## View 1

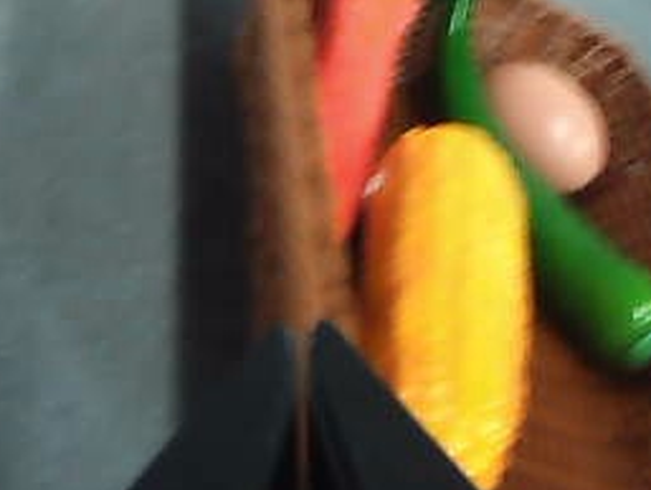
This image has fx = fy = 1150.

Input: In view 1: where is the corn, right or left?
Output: right
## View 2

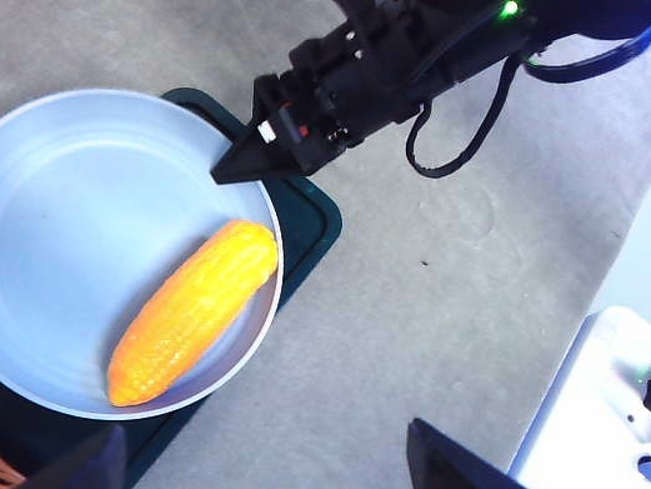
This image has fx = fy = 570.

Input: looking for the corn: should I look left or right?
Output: left
